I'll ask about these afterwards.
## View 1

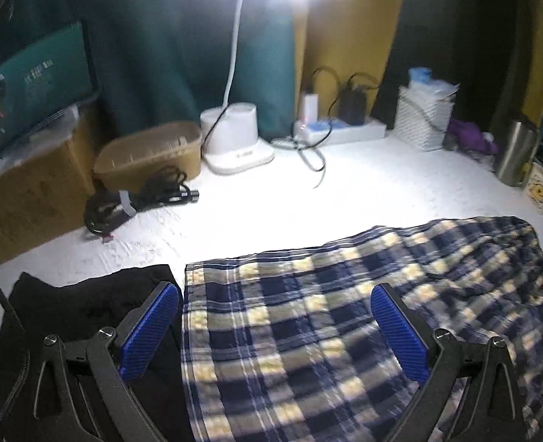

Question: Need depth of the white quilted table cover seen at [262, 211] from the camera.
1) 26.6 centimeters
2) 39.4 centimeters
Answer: 1

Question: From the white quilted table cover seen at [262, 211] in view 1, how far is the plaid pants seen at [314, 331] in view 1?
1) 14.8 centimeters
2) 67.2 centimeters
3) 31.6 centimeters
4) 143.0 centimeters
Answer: 1

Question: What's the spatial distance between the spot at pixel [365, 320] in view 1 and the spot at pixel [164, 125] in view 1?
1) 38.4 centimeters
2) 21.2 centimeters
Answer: 1

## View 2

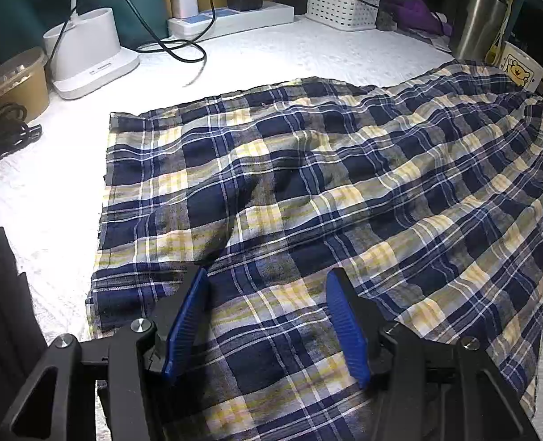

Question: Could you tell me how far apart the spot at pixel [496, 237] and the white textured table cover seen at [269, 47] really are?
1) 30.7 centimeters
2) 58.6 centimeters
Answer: 1

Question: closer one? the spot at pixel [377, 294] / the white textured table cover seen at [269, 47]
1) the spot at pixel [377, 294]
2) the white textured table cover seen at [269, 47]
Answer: 1

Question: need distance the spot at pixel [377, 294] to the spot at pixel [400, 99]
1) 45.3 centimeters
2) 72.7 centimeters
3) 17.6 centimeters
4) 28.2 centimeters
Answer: 3

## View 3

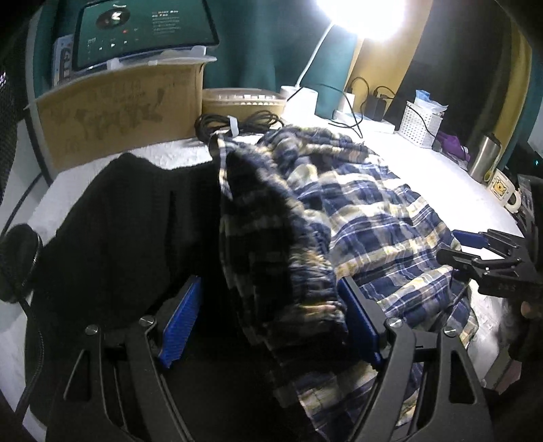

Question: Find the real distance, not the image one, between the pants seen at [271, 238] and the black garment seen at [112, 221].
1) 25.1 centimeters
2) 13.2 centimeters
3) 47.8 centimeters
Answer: 2

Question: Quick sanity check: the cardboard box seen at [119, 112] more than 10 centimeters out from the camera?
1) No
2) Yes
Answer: 2

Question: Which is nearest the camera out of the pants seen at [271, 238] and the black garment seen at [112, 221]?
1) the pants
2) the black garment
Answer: 1

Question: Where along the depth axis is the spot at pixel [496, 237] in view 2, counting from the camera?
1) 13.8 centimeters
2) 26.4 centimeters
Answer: 1

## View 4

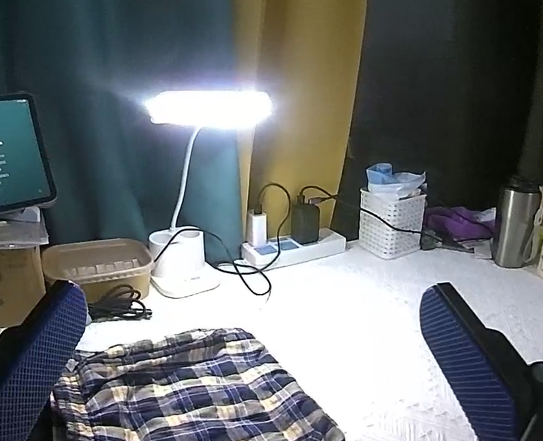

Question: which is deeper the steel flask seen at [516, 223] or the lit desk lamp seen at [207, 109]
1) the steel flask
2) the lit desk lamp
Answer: 1

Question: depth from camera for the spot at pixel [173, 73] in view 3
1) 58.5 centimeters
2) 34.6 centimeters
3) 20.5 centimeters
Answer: 3

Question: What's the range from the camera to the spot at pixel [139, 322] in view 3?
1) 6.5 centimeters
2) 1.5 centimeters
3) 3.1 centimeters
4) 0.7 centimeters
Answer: 1

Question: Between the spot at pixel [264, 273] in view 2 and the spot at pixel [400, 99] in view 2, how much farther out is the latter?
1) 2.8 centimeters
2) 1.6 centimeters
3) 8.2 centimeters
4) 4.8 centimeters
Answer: 3

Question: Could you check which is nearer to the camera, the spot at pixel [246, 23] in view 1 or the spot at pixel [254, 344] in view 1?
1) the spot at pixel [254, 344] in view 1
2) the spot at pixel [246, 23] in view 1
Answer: 1

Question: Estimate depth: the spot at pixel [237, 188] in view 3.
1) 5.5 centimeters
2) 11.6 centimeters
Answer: 2

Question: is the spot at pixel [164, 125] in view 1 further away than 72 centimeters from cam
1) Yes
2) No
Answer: 2

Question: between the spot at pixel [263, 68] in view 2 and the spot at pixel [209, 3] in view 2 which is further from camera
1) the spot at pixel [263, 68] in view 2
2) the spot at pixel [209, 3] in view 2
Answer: 2

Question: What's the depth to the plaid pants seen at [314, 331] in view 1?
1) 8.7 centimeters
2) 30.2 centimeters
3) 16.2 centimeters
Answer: 3

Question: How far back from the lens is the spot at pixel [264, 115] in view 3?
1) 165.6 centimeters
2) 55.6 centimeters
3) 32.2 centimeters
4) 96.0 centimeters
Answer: 3

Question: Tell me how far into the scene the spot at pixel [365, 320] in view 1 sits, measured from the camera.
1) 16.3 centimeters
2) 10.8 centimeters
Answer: 1

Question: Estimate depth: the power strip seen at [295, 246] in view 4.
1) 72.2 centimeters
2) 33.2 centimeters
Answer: 1

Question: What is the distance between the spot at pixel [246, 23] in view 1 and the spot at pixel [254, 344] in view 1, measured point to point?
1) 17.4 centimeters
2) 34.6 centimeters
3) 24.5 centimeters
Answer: 2

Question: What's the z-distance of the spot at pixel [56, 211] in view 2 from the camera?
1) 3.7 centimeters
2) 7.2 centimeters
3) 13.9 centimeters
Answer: 3

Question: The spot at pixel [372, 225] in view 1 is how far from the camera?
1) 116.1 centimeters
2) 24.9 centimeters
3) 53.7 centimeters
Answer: 2

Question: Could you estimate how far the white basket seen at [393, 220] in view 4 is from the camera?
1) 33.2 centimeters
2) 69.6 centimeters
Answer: 2

